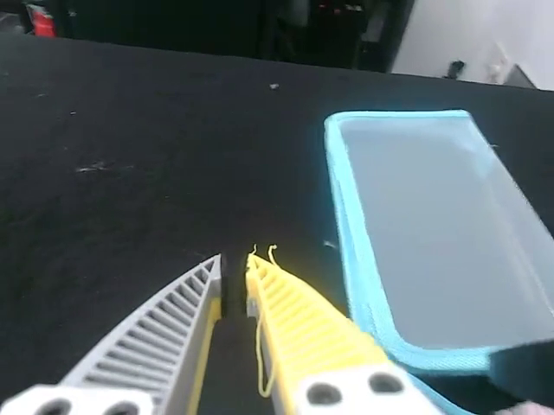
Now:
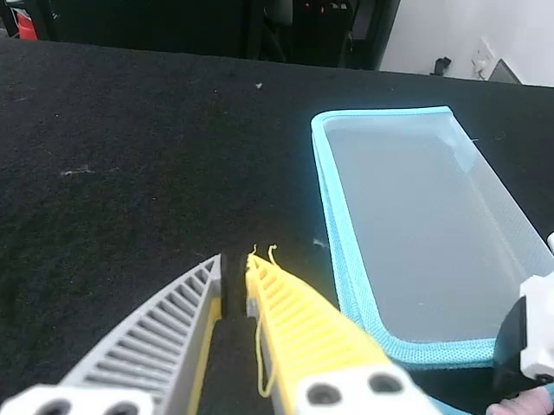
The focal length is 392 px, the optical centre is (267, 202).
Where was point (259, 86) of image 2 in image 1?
[273, 86]
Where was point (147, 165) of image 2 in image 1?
[159, 164]
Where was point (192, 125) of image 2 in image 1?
[205, 125]
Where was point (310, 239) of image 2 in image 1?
[320, 240]
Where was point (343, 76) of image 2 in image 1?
[358, 78]
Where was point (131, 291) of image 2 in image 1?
[138, 290]
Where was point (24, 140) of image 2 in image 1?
[38, 136]
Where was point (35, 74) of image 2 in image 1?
[51, 71]
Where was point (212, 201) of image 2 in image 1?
[222, 201]
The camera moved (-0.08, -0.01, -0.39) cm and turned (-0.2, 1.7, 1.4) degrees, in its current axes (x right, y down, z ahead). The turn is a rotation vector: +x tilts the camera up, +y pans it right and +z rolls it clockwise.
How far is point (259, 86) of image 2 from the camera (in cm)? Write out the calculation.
Match in image 1: (273, 86)
Lens distortion: small
Corrected for the turn = (273, 86) rotated by (0.2, -1.7, -1.4) degrees = (259, 85)
Parallax in y = 85 - 86 = -1 px, too small to triangulate
Depth ≈ 40.7 cm
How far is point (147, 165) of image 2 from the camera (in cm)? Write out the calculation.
Match in image 1: (159, 164)
Lens distortion: small
Corrected for the turn = (159, 164) rotated by (0.2, -1.7, -1.4) degrees = (145, 165)
Parallax in x = 145 - 147 = -2 px, too small to triangulate
Depth ≈ 30.5 cm
